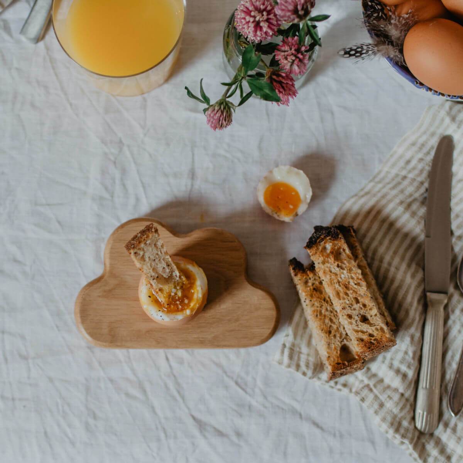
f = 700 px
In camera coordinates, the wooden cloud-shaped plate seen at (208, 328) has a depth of 0.48 metres.
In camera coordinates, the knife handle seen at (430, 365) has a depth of 0.49 metres.
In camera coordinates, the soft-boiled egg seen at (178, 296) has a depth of 0.47 metres.
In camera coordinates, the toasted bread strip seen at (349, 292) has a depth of 0.47 metres.
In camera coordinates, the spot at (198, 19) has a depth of 0.52 metres.
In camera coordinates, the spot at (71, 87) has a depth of 0.52 metres.
